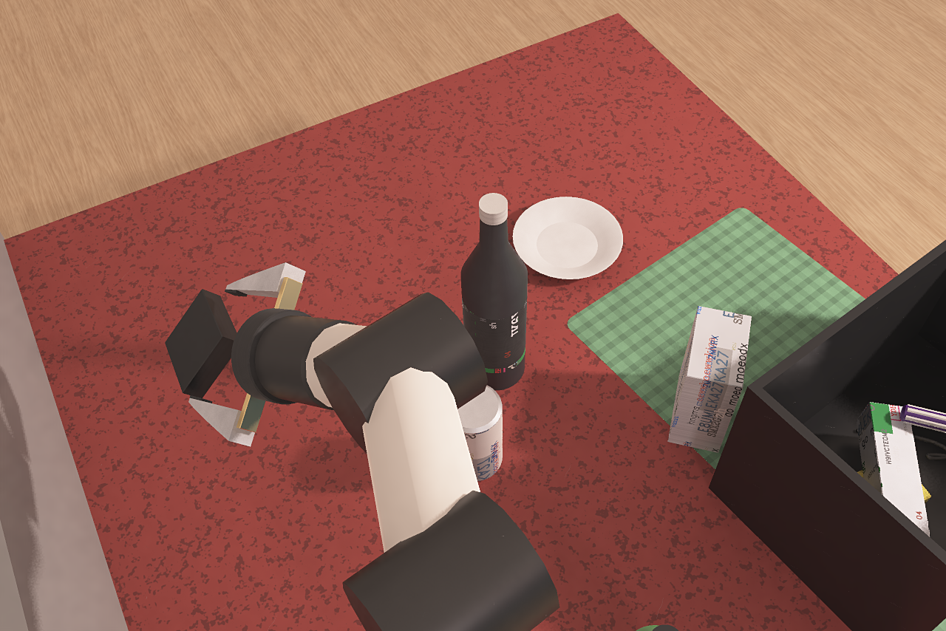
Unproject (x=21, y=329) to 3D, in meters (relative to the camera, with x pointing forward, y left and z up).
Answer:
(1.190, 0.572, -0.017)

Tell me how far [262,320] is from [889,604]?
0.66 meters

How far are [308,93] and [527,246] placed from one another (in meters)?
1.44

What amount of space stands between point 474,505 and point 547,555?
560 millimetres

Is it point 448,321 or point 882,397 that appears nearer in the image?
point 448,321

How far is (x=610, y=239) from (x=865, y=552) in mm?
564

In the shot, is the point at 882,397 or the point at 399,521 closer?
the point at 399,521

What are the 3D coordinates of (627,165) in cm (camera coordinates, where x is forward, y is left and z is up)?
(142.3, -23.5, 22.7)

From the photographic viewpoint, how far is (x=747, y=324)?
3.473 feet

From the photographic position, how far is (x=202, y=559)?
3.487 feet

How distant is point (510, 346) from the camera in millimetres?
1118

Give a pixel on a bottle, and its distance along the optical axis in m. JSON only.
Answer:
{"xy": [496, 296], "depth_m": 1.037}

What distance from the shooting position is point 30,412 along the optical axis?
1.02 meters

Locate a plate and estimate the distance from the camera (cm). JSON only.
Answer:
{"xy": [567, 238], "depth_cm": 133.3}

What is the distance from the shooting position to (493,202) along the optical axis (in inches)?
38.21

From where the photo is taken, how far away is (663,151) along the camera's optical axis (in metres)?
1.44

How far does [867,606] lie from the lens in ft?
3.11

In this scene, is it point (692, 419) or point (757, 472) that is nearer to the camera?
point (757, 472)

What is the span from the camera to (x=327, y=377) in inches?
25.26
